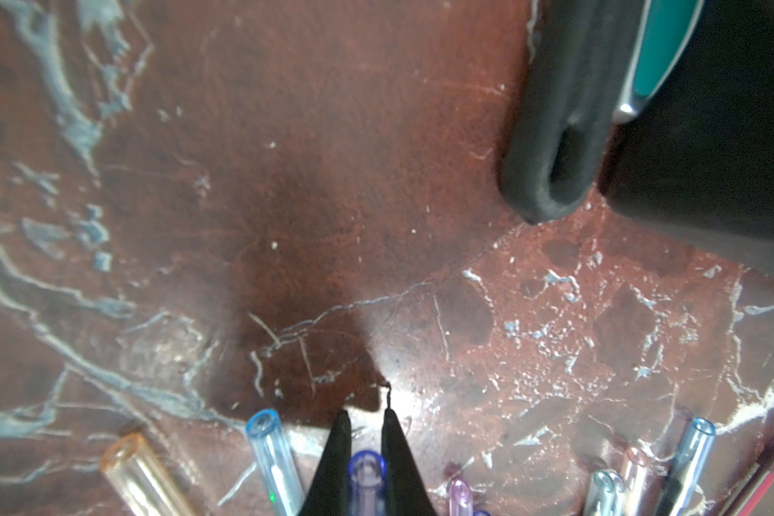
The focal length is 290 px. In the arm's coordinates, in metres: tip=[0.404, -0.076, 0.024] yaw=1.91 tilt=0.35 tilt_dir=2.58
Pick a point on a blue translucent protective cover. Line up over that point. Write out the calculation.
Blue translucent protective cover: pixel (366, 476)
Going straight down, the gripper lands at: (365, 420)
Gap right in the picture ≈ -0.004 m
Gap up in the picture ≈ -0.005 m
Picture right, in the arm's axes = (cos(yaw), sin(yaw)) = (cos(1.91), sin(1.91)) = (-0.333, 0.943)
Picture up, in the arm's axes = (-sin(yaw), cos(yaw)) = (-0.943, -0.333)
Move = gap right * picture right + gap up * picture up = -0.004 * (-0.333, 0.943) + (-0.005) * (-0.943, -0.333) = (0.006, -0.002) m
Target = tip + move = (0.404, -0.076) + (0.006, -0.002) = (0.410, -0.078) m
Length of the move = sqrt(0.006^2 + (-0.002)^2) = 0.006 m
Lined up to begin with (within 0.02 m)? 0.006 < 0.02, so yes
